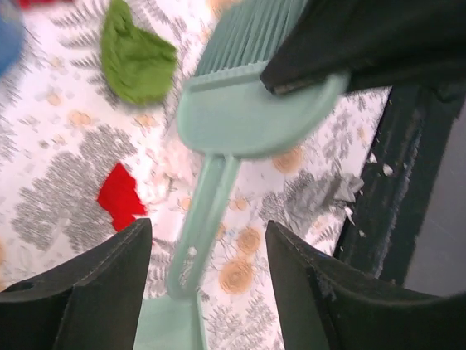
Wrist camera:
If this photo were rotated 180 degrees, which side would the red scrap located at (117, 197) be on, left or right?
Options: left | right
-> right
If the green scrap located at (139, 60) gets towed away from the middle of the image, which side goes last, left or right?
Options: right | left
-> right
